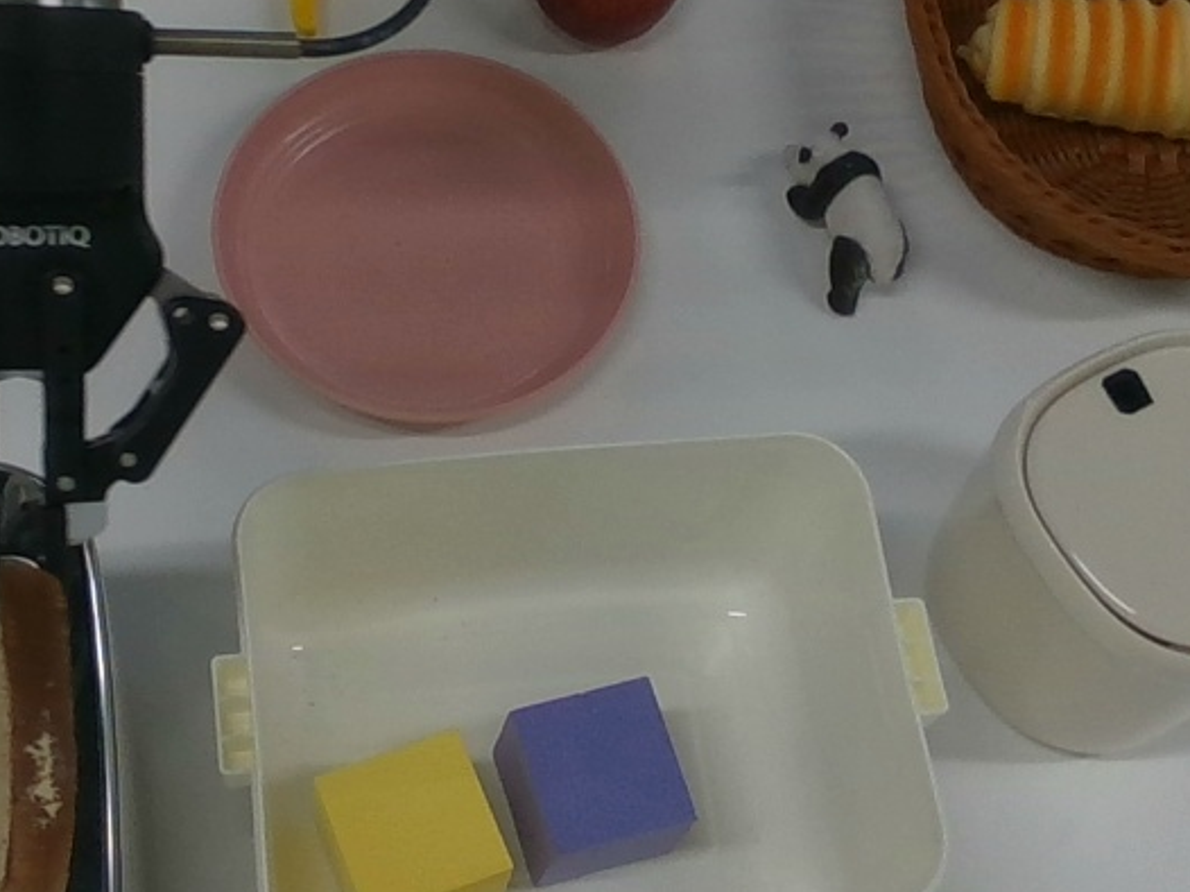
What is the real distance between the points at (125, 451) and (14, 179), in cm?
8.7
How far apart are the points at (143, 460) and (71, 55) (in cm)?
11.6
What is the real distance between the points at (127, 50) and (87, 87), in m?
0.019
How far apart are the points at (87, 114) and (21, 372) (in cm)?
8.2
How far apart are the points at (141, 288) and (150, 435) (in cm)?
4.2
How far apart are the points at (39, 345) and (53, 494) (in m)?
0.044
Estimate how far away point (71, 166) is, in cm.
54.0
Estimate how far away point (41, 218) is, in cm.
56.4
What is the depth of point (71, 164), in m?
0.540
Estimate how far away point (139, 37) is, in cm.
55.8
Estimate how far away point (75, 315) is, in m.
0.561
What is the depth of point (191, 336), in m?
0.575
